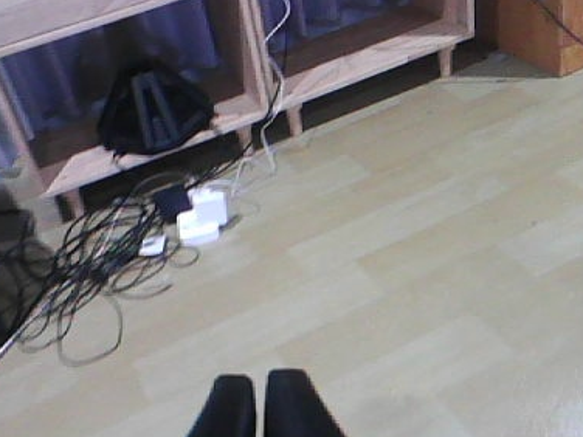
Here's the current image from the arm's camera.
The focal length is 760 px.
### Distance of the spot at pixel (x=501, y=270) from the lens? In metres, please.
1.467

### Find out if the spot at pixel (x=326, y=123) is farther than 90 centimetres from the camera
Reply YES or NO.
YES.

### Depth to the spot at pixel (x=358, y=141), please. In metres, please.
1.932

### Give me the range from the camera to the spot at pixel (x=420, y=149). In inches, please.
73.1

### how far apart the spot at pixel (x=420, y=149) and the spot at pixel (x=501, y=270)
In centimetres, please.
47.9

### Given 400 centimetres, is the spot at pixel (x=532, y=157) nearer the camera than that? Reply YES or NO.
YES.

